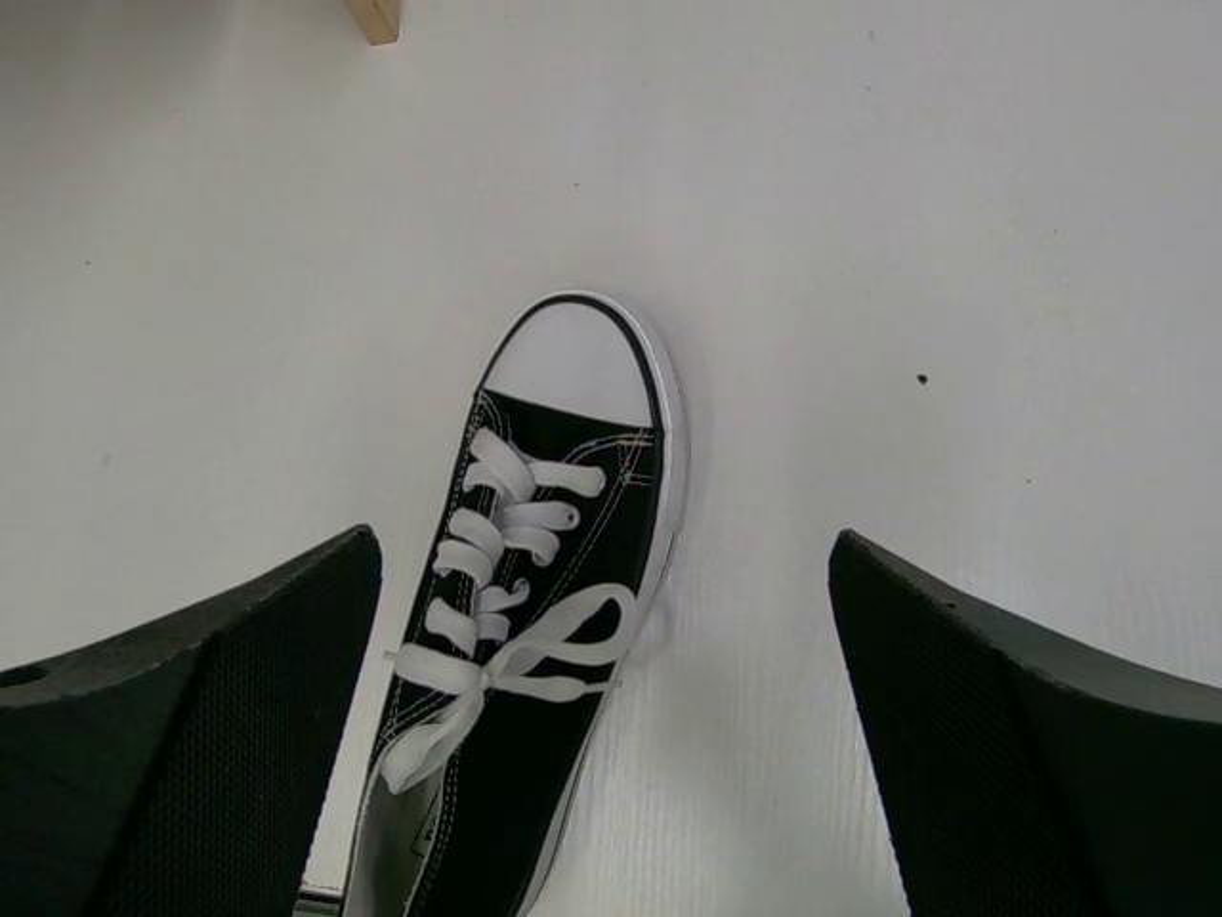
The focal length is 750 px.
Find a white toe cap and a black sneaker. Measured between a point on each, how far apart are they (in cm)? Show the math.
White toe cap: pixel (566, 362), depth ≈ 28.5 cm
Black sneaker: pixel (558, 530), depth ≈ 26.7 cm
Offset across the image ≈ 6.2 cm
Depth offset = 28.5 − 26.7 = 1.8 cm
Total distance = √(offset across the image² + depth offset²) = √(6.2² + 1.8²) = 6.5 cm
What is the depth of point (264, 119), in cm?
38.0
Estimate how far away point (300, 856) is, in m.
0.115
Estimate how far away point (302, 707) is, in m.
0.114
